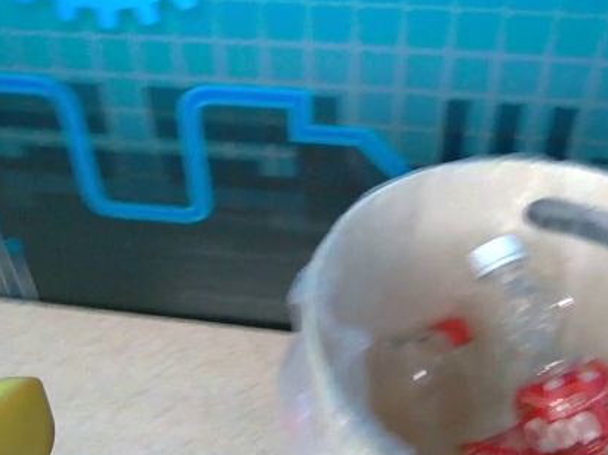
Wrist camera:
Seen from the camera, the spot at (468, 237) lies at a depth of 417 mm.
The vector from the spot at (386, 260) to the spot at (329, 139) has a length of 168 mm.
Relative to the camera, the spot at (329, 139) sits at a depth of 510 mm.
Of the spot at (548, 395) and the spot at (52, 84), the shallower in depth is the spot at (548, 395).
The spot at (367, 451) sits 228 mm from the camera.
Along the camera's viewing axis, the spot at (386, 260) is 378 mm out.
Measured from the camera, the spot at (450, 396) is 434 mm away.
